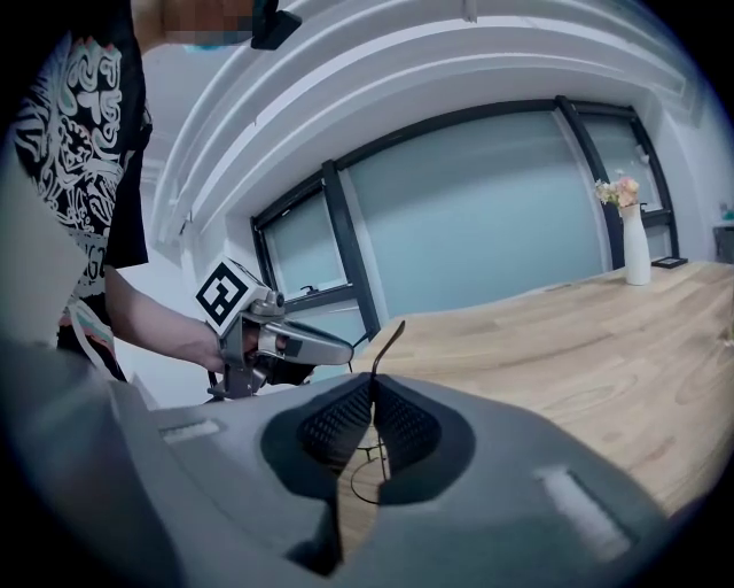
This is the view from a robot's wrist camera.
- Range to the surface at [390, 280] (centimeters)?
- 101.5 cm
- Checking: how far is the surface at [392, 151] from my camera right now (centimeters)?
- 83.6 cm
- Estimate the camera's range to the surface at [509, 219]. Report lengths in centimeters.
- 71.4 cm
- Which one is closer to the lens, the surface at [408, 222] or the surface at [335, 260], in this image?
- the surface at [408, 222]
